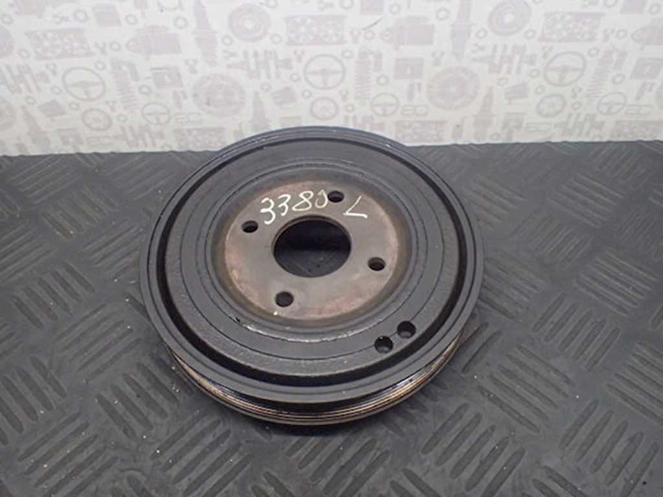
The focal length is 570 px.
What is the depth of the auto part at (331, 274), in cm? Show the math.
Endpoints: (140, 274), (482, 274)
Actual size ≈ 16.6 cm
Size in the image = 482 − 140 = 342 px
Depth = focal length × actual size / size in the image = 570 × 16.6 / 342 = 27.7 cm
